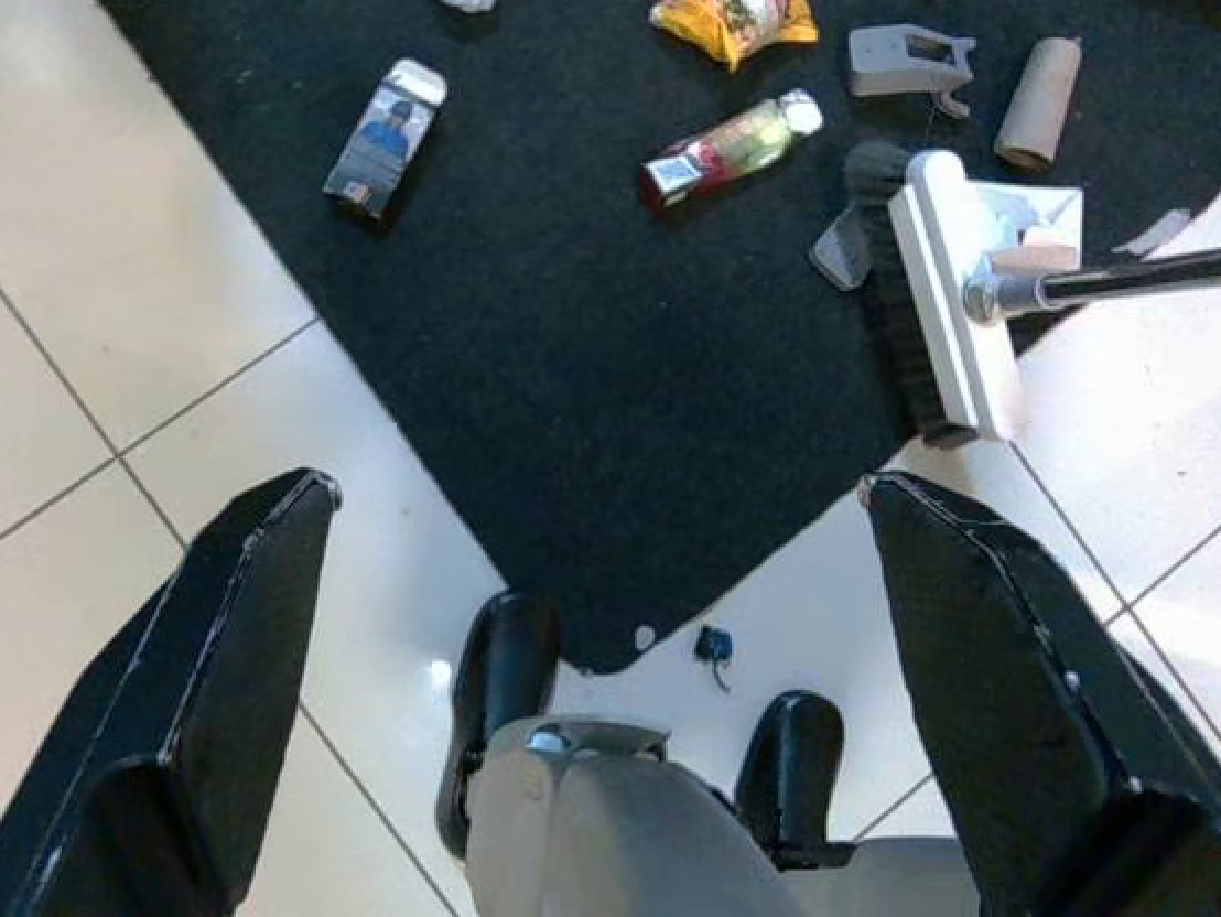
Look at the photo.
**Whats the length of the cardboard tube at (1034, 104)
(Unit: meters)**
Around 0.108 m.

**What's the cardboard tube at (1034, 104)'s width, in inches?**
Around 1.8 in.

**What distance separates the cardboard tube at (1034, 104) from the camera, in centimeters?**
Around 73.3 cm.

